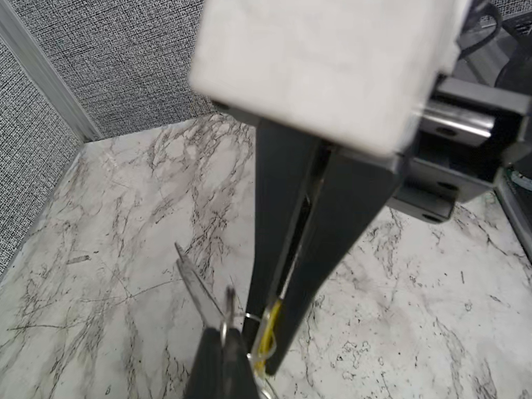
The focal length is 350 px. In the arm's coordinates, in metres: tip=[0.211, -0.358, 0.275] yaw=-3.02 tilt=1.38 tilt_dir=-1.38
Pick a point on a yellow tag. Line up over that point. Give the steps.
Yellow tag: at (269, 331)
Where the gripper would land: below the picture
Error right in the picture ≈ 0.010 m
Error up in the picture ≈ 0.015 m
Picture right, in the arm's axes = (cos(yaw), sin(yaw)) = (cos(-3.02), sin(-3.02)) = (-0.993, -0.121)
Picture up, in the arm's axes = (-sin(yaw), cos(yaw)) = (0.121, -0.993)
Move = error right × picture right + error up × picture up = 0.010 × (-0.993, -0.121) + 0.015 × (0.121, -0.993) = (-0.008, -0.016) m
Target = tip + move = (0.211, -0.358) + (-0.008, -0.016) = (0.203, -0.374) m
Length of the move = √((-0.008)² + (-0.016)²) = 0.018 m
Lined up before the move (within 0.02 m)? 0.018 < 0.02, so yes
